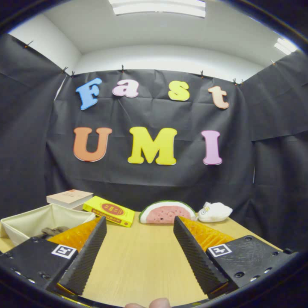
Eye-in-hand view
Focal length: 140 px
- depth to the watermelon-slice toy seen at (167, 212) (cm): 66.2
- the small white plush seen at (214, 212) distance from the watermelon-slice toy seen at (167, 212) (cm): 27.0
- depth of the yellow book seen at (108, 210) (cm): 62.9
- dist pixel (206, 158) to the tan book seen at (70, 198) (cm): 99.7
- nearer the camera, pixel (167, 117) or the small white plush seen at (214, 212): small white plush seen at (214, 212)
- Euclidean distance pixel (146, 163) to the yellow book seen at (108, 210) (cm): 49.9
